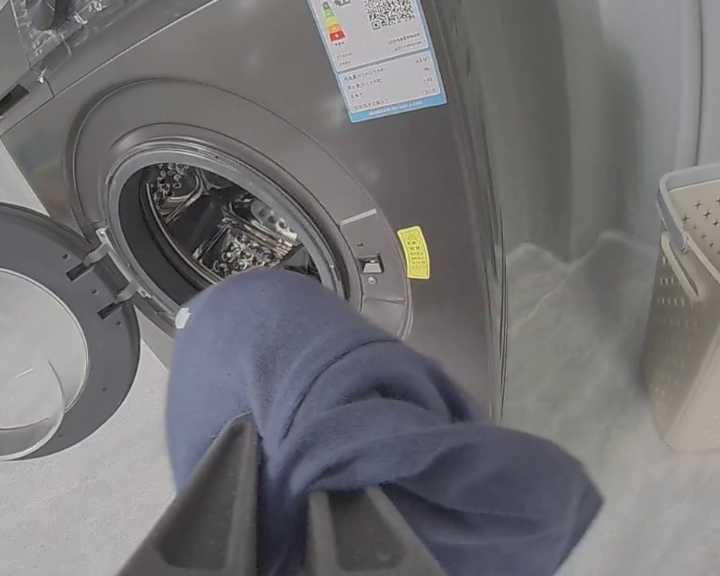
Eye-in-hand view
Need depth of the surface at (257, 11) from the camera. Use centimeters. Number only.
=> 21.0
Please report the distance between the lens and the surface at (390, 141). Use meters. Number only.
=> 0.262
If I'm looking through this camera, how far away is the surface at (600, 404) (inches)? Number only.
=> 25.9
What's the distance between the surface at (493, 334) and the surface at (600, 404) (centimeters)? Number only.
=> 42.6
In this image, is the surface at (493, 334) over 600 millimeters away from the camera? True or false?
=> false
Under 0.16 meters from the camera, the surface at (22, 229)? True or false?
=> false
